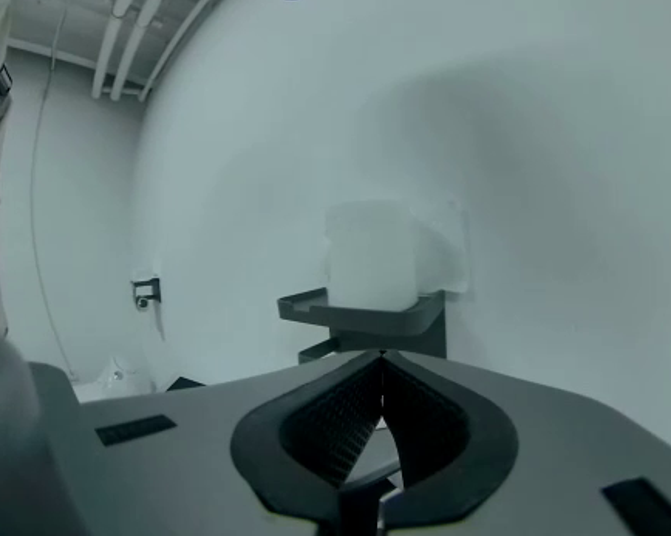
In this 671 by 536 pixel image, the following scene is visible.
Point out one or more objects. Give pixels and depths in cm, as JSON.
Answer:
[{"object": "holder", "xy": [370, 320], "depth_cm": 19.0}, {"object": "roll", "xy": [373, 251], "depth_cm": 20.9}]

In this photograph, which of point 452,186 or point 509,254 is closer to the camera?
point 509,254

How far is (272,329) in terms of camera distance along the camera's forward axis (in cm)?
42.3

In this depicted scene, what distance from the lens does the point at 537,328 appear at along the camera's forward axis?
175mm

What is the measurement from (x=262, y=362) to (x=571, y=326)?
0.491 m

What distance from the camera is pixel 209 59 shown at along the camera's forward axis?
0.647 metres

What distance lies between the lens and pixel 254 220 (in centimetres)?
43.3

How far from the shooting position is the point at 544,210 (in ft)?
0.522

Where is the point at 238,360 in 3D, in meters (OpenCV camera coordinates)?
(-0.219, 0.207, 0.518)

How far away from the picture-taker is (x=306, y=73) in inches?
13.22

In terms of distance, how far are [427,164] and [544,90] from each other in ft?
0.517

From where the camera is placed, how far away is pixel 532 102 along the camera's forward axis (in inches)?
5.74

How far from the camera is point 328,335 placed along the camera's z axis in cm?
34.2

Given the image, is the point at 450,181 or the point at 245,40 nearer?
the point at 450,181

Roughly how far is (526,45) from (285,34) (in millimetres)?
493

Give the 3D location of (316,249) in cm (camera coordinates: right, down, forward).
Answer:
(-2.8, -2.6, 34.1)

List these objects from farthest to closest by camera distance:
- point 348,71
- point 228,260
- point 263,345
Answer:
point 228,260
point 263,345
point 348,71

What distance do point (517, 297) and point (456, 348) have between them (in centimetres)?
8.6
